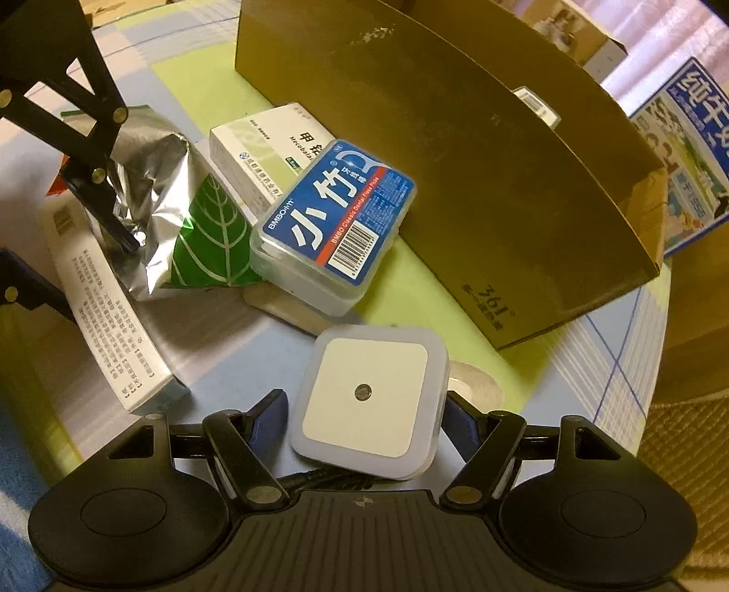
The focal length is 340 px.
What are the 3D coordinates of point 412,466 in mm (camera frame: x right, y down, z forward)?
(17, 52, 109)

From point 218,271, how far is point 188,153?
64 mm

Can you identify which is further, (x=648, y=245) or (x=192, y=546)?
(x=648, y=245)

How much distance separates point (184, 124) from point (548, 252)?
0.846ft

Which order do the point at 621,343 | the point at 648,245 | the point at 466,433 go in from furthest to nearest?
the point at 621,343 → the point at 648,245 → the point at 466,433

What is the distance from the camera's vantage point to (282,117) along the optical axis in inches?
7.85

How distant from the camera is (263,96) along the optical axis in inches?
9.20

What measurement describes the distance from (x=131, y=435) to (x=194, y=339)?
0.095 meters

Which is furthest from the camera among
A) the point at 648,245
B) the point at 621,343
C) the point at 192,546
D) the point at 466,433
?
the point at 621,343

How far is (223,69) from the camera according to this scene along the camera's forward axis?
0.767 ft

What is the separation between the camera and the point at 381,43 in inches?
5.30

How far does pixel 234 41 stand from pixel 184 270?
0.999ft

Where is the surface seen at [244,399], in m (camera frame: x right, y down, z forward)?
(-0.059, 0.042, 0.158)

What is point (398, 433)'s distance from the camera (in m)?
0.118

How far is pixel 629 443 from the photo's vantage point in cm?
23.9

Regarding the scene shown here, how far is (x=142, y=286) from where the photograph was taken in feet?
0.410

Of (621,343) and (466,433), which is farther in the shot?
(621,343)

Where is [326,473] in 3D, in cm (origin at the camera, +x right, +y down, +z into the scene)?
(-1.7, 7.3, 14.5)

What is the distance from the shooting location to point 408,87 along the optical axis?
14.5cm

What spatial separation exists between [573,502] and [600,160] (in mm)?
327

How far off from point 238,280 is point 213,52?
277 millimetres

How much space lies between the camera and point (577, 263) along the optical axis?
13.6cm

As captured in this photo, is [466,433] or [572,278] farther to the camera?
[572,278]
